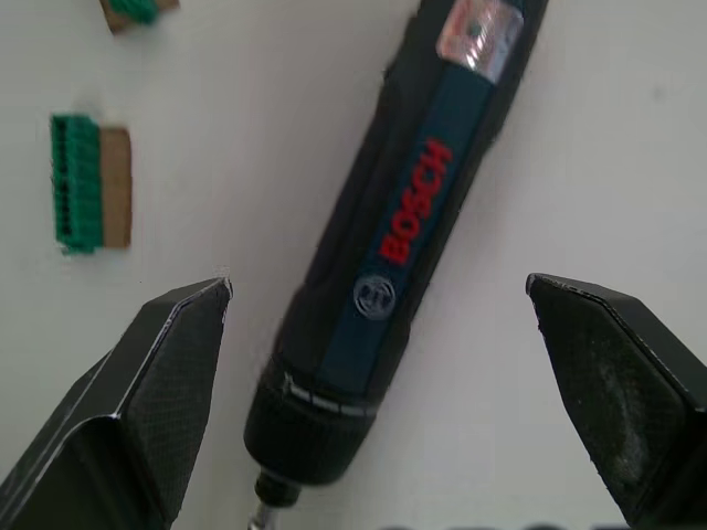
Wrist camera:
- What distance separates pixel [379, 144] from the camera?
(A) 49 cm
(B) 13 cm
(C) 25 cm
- B
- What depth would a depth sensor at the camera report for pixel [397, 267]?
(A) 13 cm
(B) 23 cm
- A
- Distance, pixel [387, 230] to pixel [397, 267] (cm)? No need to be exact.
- 1 cm
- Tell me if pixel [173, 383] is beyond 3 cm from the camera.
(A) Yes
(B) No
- A
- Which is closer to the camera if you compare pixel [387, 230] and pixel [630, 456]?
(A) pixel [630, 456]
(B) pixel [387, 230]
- A
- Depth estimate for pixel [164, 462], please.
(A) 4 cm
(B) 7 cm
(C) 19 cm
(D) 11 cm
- B
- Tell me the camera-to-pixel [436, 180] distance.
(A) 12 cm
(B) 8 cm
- A
